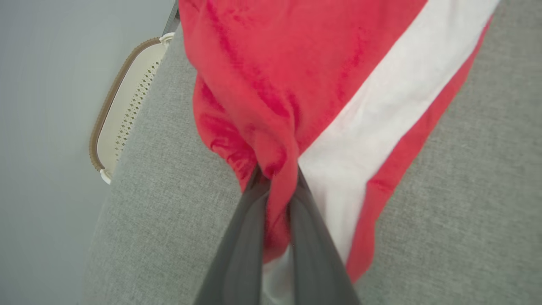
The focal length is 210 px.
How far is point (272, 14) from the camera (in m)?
0.134
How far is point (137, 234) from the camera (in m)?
0.137
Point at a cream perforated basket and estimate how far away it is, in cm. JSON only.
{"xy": [123, 98], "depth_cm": 44.0}
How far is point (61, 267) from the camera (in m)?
0.390
